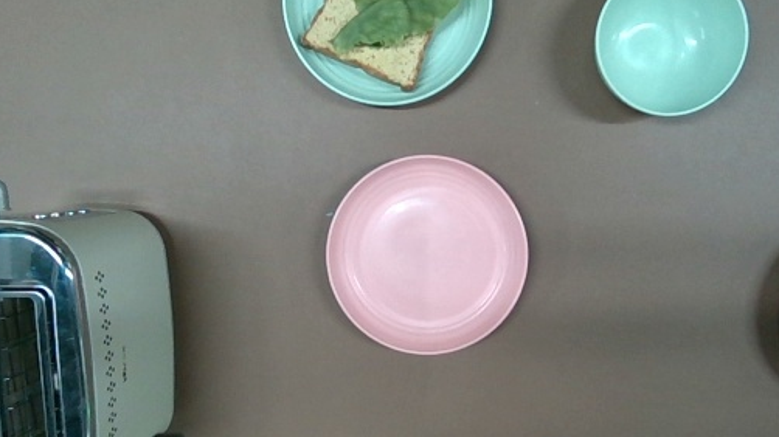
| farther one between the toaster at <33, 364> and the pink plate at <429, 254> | The pink plate |
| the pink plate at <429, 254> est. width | 20.2 centimetres |
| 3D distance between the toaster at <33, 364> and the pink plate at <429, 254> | 36.2 centimetres |
